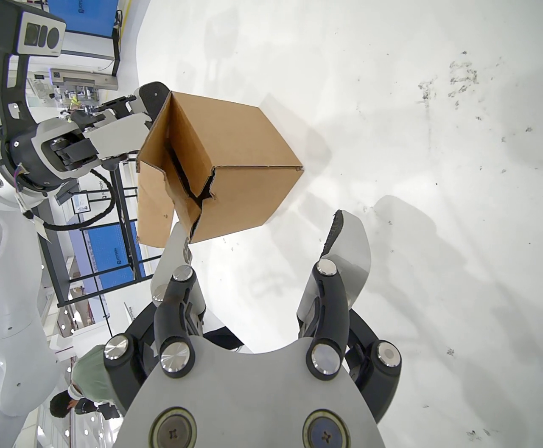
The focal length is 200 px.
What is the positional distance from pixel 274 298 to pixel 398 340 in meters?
0.125

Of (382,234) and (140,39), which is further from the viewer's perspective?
(140,39)

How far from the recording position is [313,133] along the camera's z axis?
14.8 cm

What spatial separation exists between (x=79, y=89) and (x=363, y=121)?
5.388 metres

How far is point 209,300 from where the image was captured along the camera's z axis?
39.0 cm

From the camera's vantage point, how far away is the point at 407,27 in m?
0.092

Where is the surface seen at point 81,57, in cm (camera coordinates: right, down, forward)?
(-298.4, -267.6, 312.2)

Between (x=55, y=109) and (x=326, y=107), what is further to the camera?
(x=55, y=109)

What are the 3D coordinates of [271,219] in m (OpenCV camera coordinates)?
(0.009, 0.002, 0.204)

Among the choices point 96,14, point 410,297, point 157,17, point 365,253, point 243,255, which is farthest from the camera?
point 96,14

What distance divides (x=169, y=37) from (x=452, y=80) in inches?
15.45

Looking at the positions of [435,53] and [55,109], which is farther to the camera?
[55,109]

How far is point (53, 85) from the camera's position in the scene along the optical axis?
10.720ft

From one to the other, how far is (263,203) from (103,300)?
4928mm

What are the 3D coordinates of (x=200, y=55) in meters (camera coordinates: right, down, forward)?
(-0.076, -0.204, 0.247)

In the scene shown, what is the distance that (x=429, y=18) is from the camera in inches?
3.29

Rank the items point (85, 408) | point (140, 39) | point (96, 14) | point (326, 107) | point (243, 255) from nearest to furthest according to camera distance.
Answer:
point (326, 107), point (243, 255), point (140, 39), point (85, 408), point (96, 14)

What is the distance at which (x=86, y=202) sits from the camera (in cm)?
314.2

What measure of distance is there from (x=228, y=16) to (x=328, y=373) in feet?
0.937

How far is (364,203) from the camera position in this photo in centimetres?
12.9

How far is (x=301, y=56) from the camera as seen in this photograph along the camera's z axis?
14.2 cm

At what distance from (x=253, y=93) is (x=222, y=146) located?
99 millimetres

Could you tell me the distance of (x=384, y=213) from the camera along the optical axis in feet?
0.397
